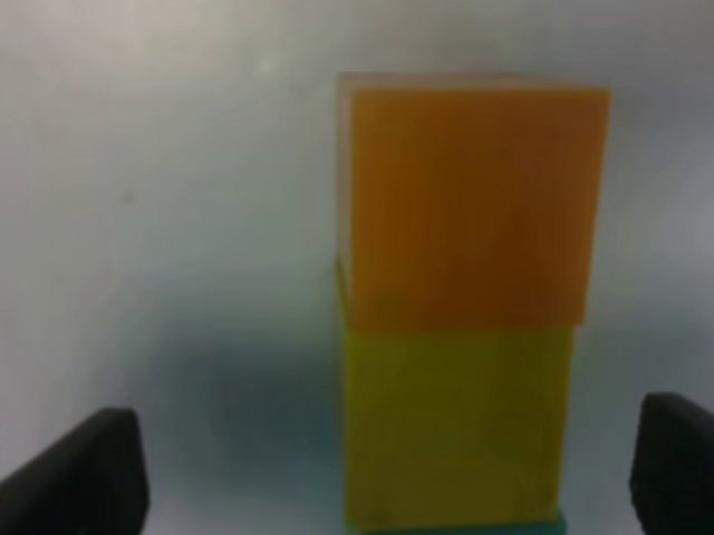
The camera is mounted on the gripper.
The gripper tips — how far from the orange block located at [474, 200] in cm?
4.5 cm
